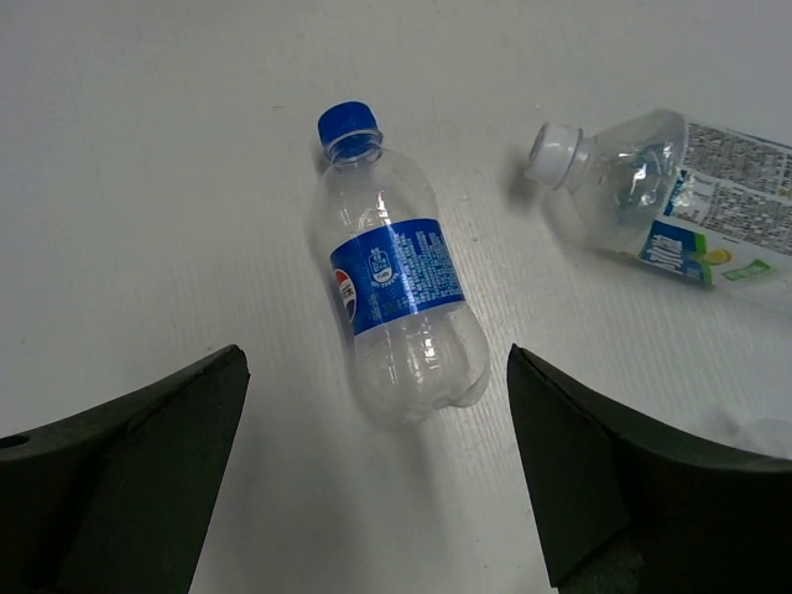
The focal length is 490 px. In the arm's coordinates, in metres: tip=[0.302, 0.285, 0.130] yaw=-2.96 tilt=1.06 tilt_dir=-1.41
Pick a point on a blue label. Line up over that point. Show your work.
Blue label: pixel (394, 271)
Spot straight below the gripper: (376, 368)
Offset right in the picture ≈ 0.007 m
Offset up in the picture ≈ 0.040 m
Picture right, in the arm's axes = (cos(yaw), sin(yaw)) = (cos(-2.96), sin(-2.96)) = (-0.984, -0.181)
Picture up, in the arm's axes = (-sin(yaw), cos(yaw)) = (0.181, -0.984)
Move = offset right × picture right + offset up × picture up = 0.007 × (-0.984, -0.181) + 0.040 × (0.181, -0.984) = (0.000, -0.041) m
Goal = tip + move = (0.302, 0.285) + (0.000, -0.041) = (0.302, 0.244) m
Distance to move = √(0.000² + (-0.041)²) = 0.041 m
Already lined up (within 0.02 m)? 0.041 ≥ 0.02, so no
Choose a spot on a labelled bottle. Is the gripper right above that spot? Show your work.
Labelled bottle: pixel (422, 352)
Spot straight below the gripper: (376, 368)
Offset right in the picture ≈ 0.021 m
Offset up in the picture ≈ 0.007 m
Picture right, in the arm's axes = (cos(yaw), sin(yaw)) = (cos(-2.96), sin(-2.96)) = (-0.984, -0.181)
Picture up, in the arm's axes = (-sin(yaw), cos(yaw)) = (0.181, -0.984)
Move = offset right × picture right + offset up × picture up = 0.021 × (-0.984, -0.181) + 0.007 × (0.181, -0.984) = (-0.019, -0.011) m
Goal = tip + move = (0.302, 0.285) + (-0.019, -0.011) = (0.283, 0.274) m
Distance to move = √((-0.019)² + (-0.011)²) = 0.022 m
Lined up (within 0.02 m)? 0.022 ≥ 0.02, so no
